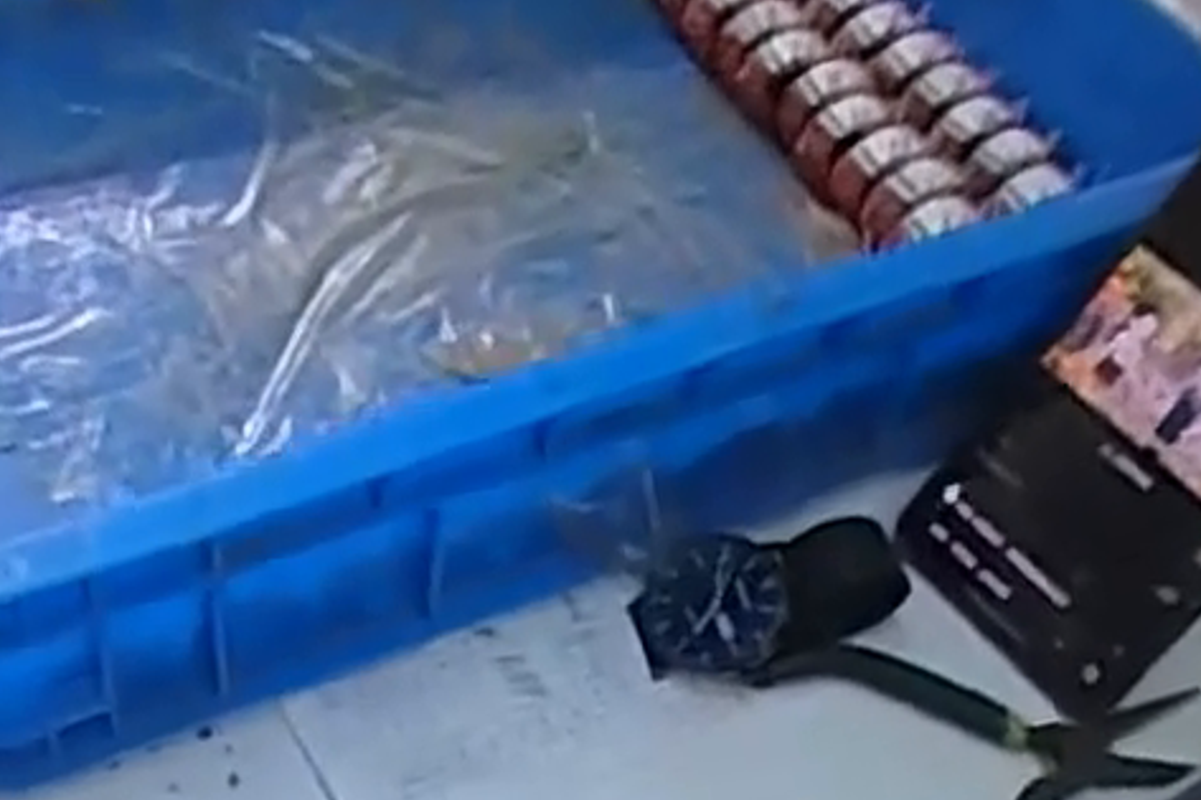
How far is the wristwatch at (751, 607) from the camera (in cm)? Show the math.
Edges: (629, 619), (909, 579)
True size ≈ 7.9 cm
Size in pixels = √((909 − 629)² + (619 − 579)²) = 283 px
Focal length ≈ 1650 px
Distance = focal length × true size ÷ size in pixels = 1650 × 7.9 ÷ 283 = 46.1 cm
